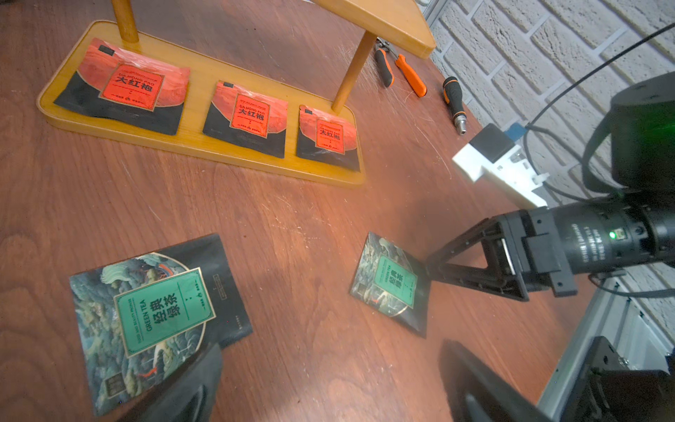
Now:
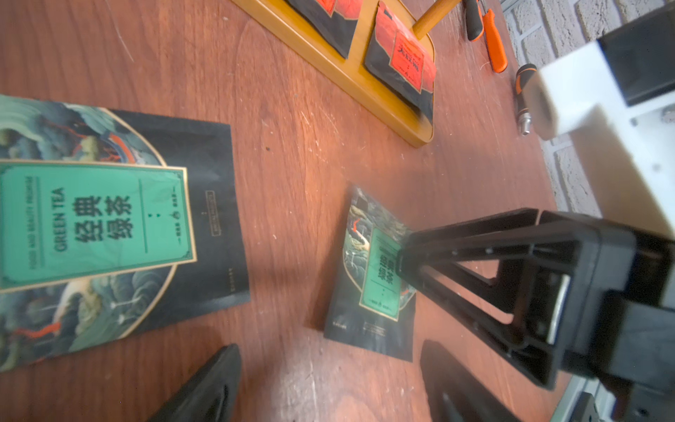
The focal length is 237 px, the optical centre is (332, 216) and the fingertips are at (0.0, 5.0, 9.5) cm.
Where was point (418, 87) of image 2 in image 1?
[342, 151]
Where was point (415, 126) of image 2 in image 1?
[348, 177]
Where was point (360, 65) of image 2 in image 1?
[294, 156]
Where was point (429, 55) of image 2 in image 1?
[347, 122]
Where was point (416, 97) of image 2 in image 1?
[341, 159]
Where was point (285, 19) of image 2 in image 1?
[238, 155]
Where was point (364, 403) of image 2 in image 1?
[350, 382]
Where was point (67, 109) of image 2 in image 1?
[137, 260]
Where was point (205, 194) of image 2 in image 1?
[213, 278]
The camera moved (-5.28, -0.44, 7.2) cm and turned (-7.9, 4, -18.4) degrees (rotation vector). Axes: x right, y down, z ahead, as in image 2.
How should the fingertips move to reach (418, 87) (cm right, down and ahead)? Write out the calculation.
Match in image 1: (342, 151)
Lens distortion: small
With the camera's turn undone = (342, 151) rotated by (7.9, -4, 18.4) degrees = (352, 119)
Disparity in x = 352 − 418 = -66 px
Pixels from centre = 352 − 332 = 20 px
Depth = (focal length × move right − pixels from centre × move ahead) / disparity = (237 × (-5.28) − 20 × 7.2) / (-66) = (-1251.36 − 144) / (-66) = -1395.36 / (-66) = 21.1 cm
Right of the camera ≈ 7.7 cm
Down from the camera ≈ -10.8 cm
Offset = (right, down, depth) − fingertips = (7.7, -10.8, 21.1) − (0.0, 5.0, 9.5) = (7.7, -15.8, 11.6) cm
Would closing now pinch that exact spot? no
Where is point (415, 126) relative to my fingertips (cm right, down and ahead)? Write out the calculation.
Match in image 1: (348, 177)
Lens distortion: small
With the camera's turn undone = (348, 177) rotated by (7.9, -4, 18.4) degrees = (349, 148)
Disparity in x = 349 − 415 = -66 px
Pixels from centre = 349 − 332 = 17 px
Depth = (focal length × move right − pixels from centre × move ahead) / disparity = (237 × (-5.28) − 17 × 7.2) / (-66) = (-1251.36 − 122.4) / (-66) = -1373.76 / (-66) = 20.8 cm
Right of the camera ≈ 7.3 cm
Down from the camera ≈ -7.5 cm
Offset = (right, down, depth) − fingertips = (7.3, -7.5, 20.8) − (0.0, 5.0, 9.5) = (7.3, -12.5, 11.3) cm
Would closing now pinch that exact spot? no
